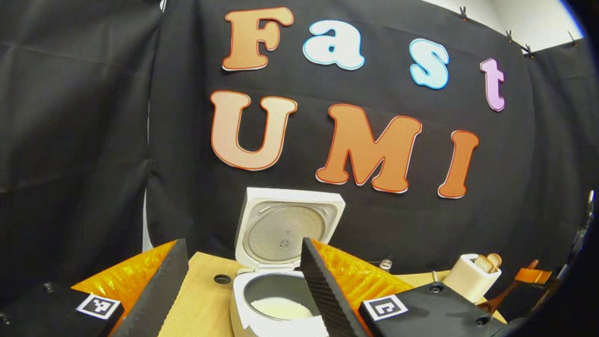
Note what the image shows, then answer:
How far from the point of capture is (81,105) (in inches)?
18.01

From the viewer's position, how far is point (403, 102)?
802 mm

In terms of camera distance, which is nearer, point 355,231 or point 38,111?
point 38,111

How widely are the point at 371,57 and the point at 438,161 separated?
1.650 ft

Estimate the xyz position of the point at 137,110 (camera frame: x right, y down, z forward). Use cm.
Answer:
(-61.8, -24.7, 75.4)

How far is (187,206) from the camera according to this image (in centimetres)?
96.8

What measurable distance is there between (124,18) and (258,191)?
823mm

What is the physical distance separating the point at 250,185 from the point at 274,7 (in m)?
0.812

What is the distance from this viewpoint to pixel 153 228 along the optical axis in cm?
93.0

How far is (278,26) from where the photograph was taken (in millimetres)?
783

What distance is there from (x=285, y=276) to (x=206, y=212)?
21.54 inches

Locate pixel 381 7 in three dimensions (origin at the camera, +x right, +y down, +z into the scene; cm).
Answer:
(39.2, -72.1, 75.7)

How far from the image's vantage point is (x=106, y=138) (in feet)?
2.001

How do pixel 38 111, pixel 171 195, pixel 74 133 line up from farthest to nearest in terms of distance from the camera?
1. pixel 171 195
2. pixel 74 133
3. pixel 38 111

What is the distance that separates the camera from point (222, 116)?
2.746 feet

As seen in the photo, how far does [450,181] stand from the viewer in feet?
2.764

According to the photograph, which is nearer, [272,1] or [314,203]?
[314,203]
